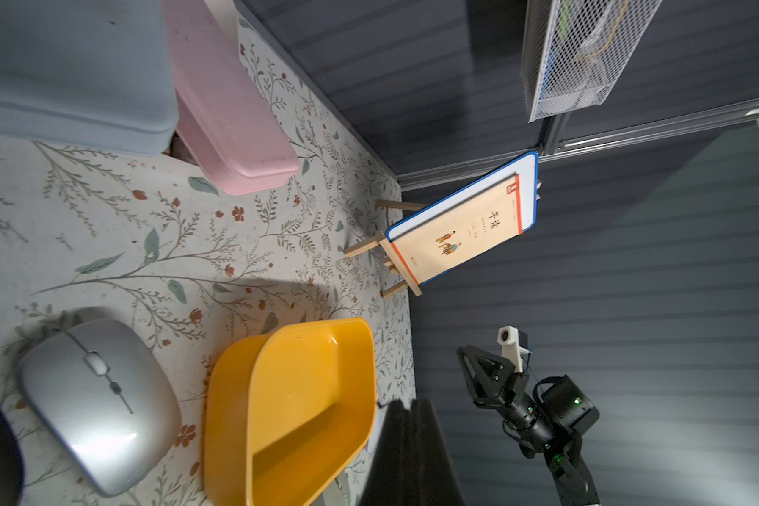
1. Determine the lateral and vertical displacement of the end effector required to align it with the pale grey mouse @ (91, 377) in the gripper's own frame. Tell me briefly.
You'd move 19.2 centimetres to the left and 5.5 centimetres down.
